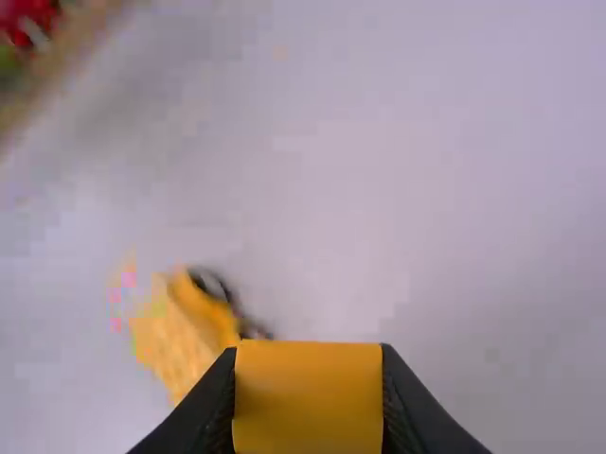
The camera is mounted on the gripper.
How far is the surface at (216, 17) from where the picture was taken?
0.288m
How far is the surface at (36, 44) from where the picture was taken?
0.368m
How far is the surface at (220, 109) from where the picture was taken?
0.265m
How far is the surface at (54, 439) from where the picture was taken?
0.259m
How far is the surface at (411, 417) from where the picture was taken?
0.060m
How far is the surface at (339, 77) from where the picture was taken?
0.232m
